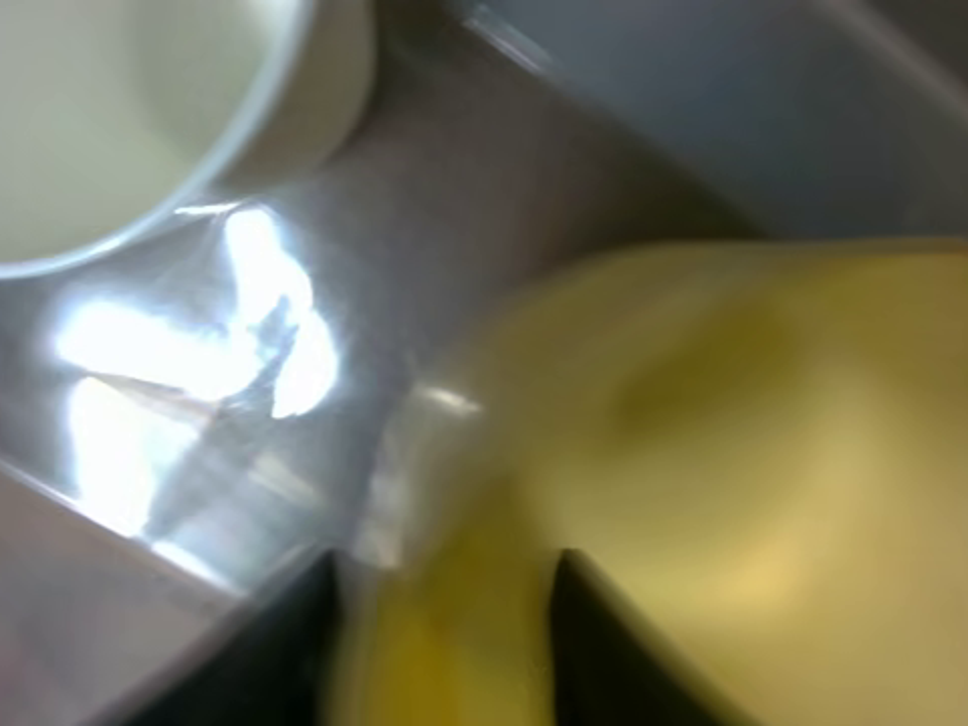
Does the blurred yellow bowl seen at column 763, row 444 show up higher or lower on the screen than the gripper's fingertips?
Higher

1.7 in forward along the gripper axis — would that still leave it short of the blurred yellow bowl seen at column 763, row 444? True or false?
True

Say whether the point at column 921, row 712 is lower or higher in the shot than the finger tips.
Lower

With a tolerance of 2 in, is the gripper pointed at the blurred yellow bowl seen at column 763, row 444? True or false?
False

